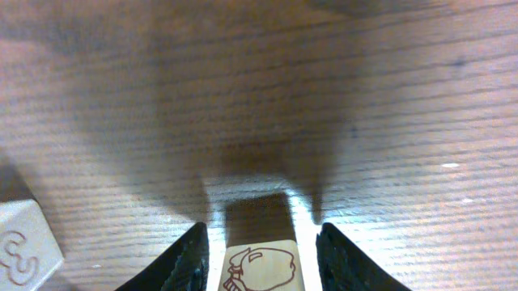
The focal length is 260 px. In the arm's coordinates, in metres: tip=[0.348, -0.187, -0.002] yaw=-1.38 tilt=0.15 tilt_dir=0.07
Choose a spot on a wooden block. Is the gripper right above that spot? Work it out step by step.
Wooden block: at (261, 265)
Going straight down, the gripper lands at: (258, 238)
Error right in the picture ≈ 0.001 m
Error up in the picture ≈ 0.000 m
Picture right, in the arm's axes = (cos(yaw), sin(yaw)) = (cos(-1.38), sin(-1.38)) = (0.190, -0.982)
Picture up, in the arm's axes = (-sin(yaw), cos(yaw)) = (0.982, 0.190)
Move = error right × picture right + error up × picture up = 0.001 × (0.190, -0.982) + 0.000 × (0.982, 0.190) = (0.000, -0.001) m
Goal = tip + move = (0.348, -0.187) + (0.000, -0.001) = (0.348, -0.188) m
Length of the move = √(0.000² + (-0.001)²) = 0.001 m
Lined up (within 0.02 m)? 0.001 < 0.02, so yes
